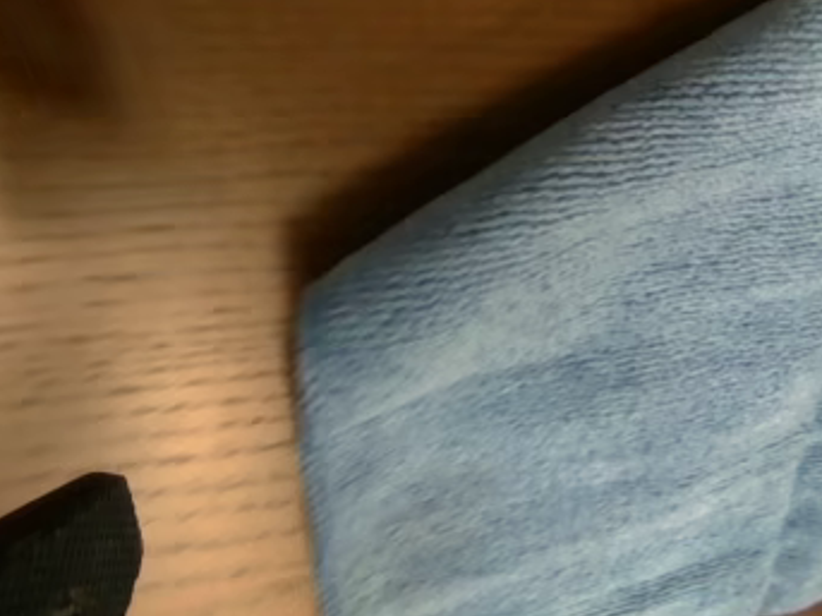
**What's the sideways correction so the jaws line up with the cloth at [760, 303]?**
Close to 7.2 cm to the right.

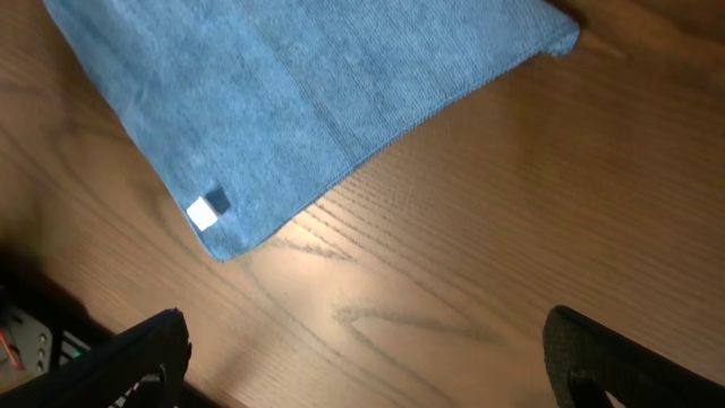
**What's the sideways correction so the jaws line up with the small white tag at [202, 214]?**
Close to 12.4 cm to the left.

